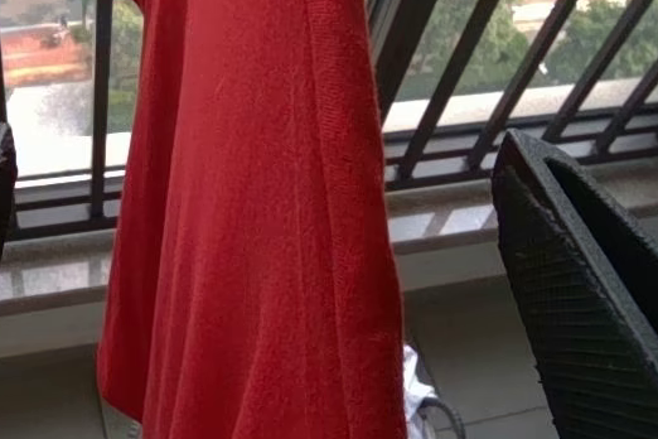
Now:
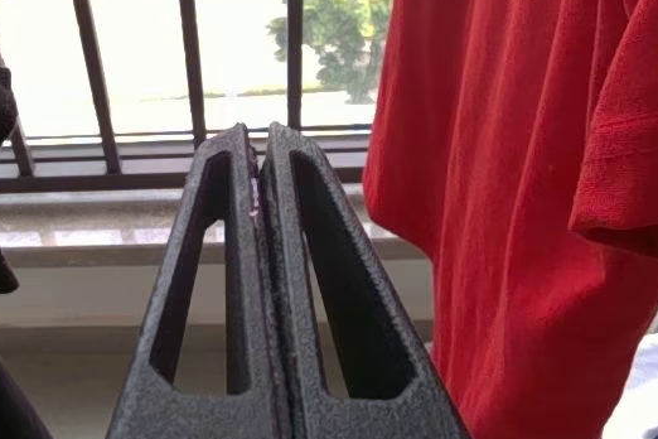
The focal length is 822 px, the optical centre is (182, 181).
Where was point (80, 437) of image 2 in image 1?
out of view
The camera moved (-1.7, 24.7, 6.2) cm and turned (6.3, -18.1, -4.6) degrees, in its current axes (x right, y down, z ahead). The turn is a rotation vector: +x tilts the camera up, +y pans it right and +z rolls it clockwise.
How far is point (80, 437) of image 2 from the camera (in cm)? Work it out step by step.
Match in image 1: out of view, so can't triangulate
Estimated depth: about 107.8 cm
